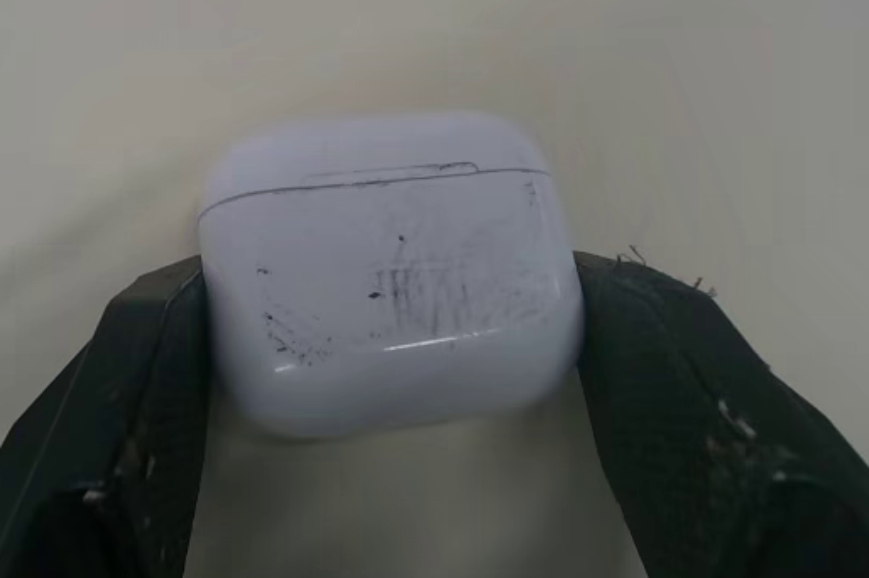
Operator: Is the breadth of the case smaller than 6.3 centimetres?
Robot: yes
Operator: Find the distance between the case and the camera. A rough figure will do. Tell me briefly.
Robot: 8 centimetres, roughly.
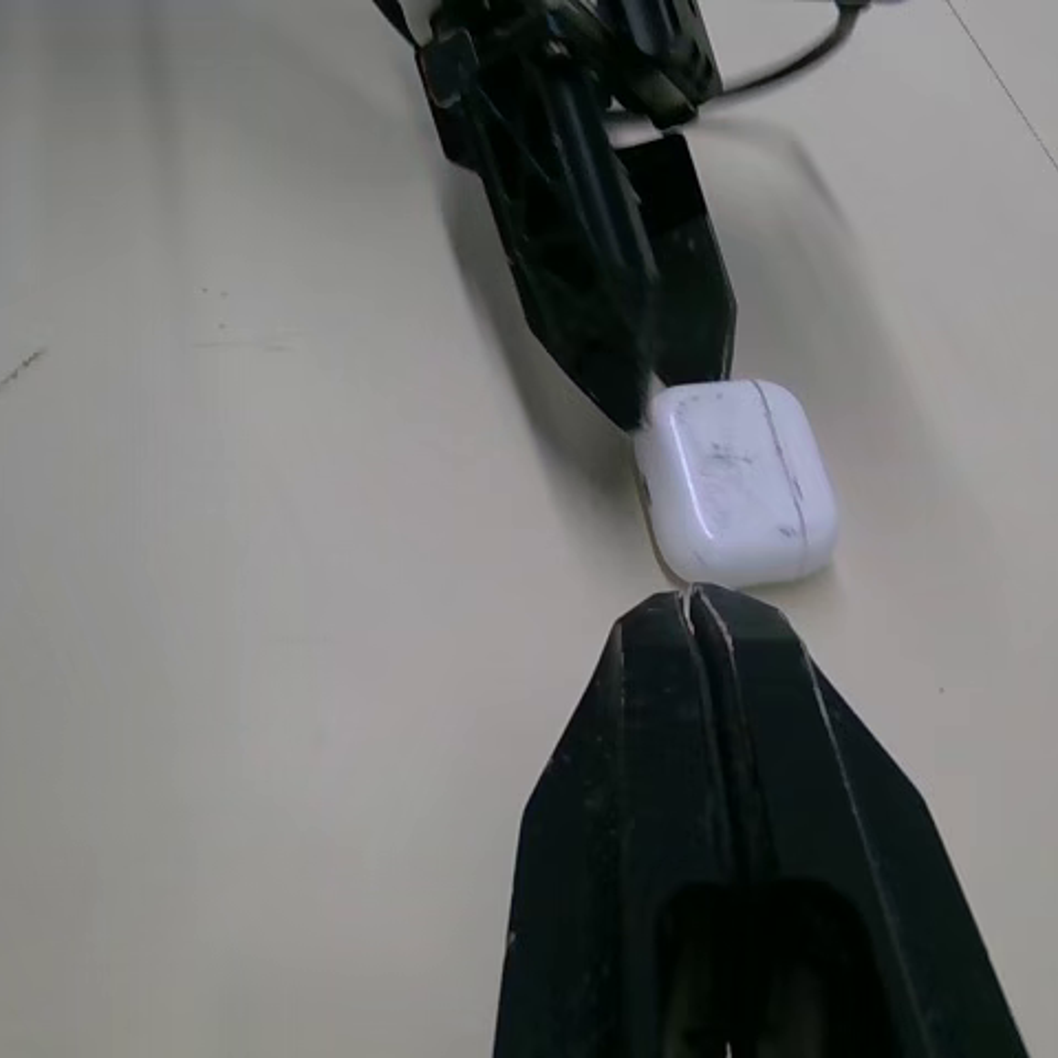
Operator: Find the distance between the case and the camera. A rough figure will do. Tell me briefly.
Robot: 20 centimetres, roughly.
